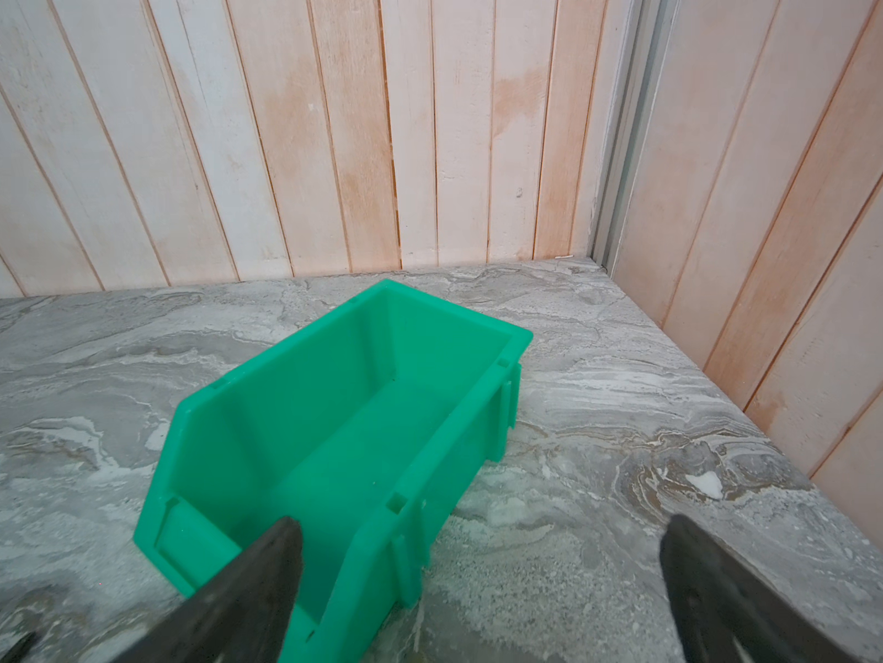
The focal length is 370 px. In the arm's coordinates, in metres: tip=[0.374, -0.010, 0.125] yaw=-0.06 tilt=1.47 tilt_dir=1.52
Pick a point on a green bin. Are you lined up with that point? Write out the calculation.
Green bin: at (345, 433)
Spot straight below the gripper: below the picture
Error right in the picture ≈ -0.093 m
Error up in the picture ≈ 0.130 m
Picture right, in the arm's axes = (cos(yaw), sin(yaw)) = (cos(-0.06), sin(-0.06)) = (0.998, -0.060)
Picture up, in the arm's axes = (-sin(yaw), cos(yaw)) = (0.060, 0.998)
Move = error right · picture right + error up · picture up = -0.093 · (0.998, -0.060) + 0.130 · (0.060, 0.998) = (-0.085, 0.135) m
Goal = tip + move = (0.374, -0.010) + (-0.085, 0.135) = (0.289, 0.125) m
Length of the move = √((-0.085)² + 0.135²) = 0.160 m
Lined up (within 0.02 m)? 0.160 ≥ 0.02, so no
